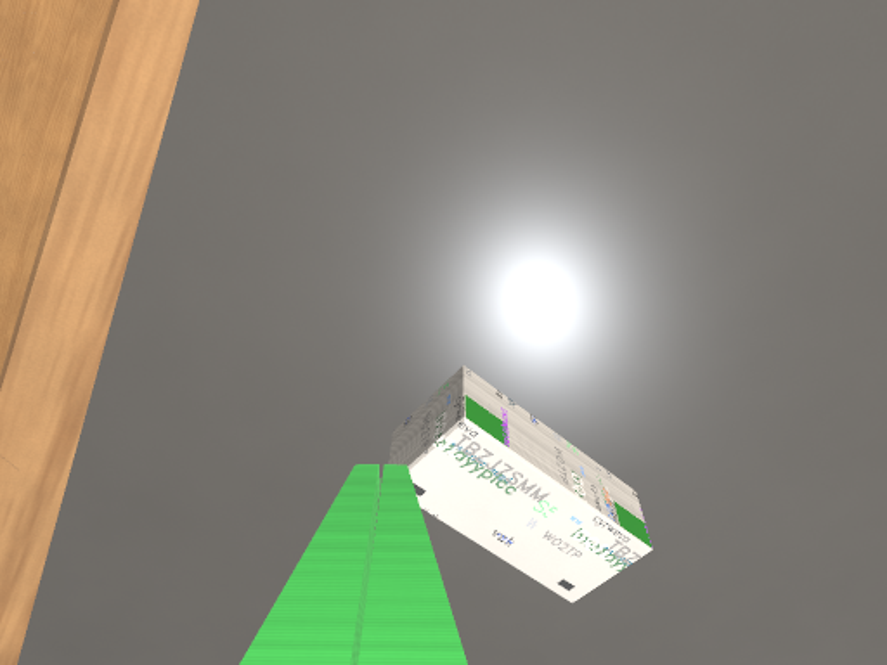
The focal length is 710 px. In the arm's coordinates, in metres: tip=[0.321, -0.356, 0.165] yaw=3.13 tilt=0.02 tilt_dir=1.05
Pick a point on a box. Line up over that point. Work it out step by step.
Box: at (518, 487)
Going straight down, the gripper lands at: (414, 242)
Offset right in the picture ~ 0.029 m
Offset up in the picture ~ -0.062 m
Picture right, in the arm's axes = (cos(yaw), sin(yaw)) = (cos(3.13), sin(3.13)) = (-1.000, 0.012)
Picture up, in the arm's axes = (-sin(yaw), cos(yaw)) = (-0.012, -1.000)
Move = offset right * picture right + offset up * picture up = 0.029 * (-1.000, 0.012) + (-0.062) * (-0.012, -1.000) = (-0.028, 0.062) m
Target = tip + move = (0.321, -0.356) + (-0.028, 0.062) = (0.293, -0.294) m
Length of the move = sqrt((-0.028)**2 + 0.062**2) = 0.068 m
Lined up to begin with (within 0.02 m)? 0.068 >= 0.02, so no
